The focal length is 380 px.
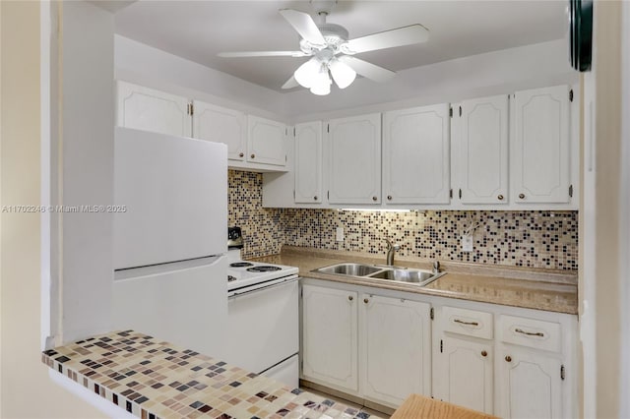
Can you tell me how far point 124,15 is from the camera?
209cm

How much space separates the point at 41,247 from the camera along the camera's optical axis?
1.01 m

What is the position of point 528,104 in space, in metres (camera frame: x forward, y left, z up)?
(2.30, -1.29, 0.64)

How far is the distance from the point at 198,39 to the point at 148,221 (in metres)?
1.43

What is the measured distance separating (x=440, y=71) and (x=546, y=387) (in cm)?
214

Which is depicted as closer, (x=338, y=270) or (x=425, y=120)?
(x=425, y=120)

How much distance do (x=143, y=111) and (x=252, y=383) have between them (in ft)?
6.51

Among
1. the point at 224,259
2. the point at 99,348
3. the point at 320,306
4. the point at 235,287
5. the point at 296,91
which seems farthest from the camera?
the point at 296,91

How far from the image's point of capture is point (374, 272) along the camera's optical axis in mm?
2965

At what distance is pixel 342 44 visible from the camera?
183cm

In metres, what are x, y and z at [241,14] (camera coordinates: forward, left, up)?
(2.10, 0.41, 1.08)

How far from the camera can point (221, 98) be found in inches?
108

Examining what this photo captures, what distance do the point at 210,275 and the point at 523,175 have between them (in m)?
1.92

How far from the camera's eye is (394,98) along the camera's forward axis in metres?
3.01

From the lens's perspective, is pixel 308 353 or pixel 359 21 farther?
pixel 308 353

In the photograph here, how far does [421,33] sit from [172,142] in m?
1.17

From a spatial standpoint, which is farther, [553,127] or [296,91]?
[296,91]

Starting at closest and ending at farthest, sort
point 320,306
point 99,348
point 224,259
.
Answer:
point 99,348, point 224,259, point 320,306

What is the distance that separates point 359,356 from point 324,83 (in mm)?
1819

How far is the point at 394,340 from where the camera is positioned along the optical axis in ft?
8.11

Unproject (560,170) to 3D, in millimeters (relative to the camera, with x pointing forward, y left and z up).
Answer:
(2211, -1434, 227)

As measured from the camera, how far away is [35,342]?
107cm

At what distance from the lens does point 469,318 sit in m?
2.20
